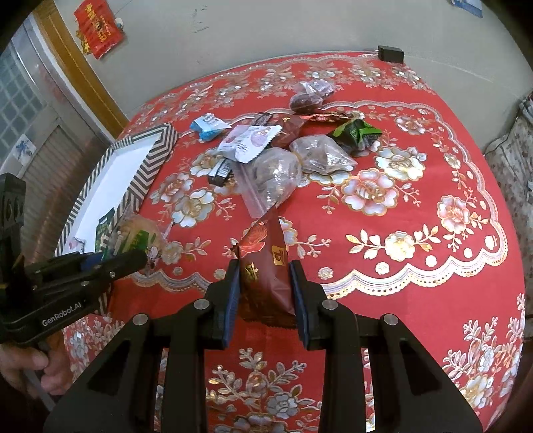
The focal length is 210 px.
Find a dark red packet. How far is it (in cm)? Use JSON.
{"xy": [265, 301], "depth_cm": 10.1}
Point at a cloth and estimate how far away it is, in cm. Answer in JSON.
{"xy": [409, 233], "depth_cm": 15.6}
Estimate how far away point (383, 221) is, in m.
0.169
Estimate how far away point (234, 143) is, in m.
0.220
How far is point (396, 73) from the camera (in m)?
0.296
